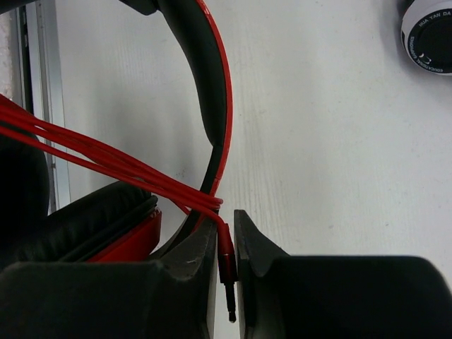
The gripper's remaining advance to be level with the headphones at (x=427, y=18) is 0.20 m.
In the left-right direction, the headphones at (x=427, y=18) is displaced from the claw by 0.19 m to the right.
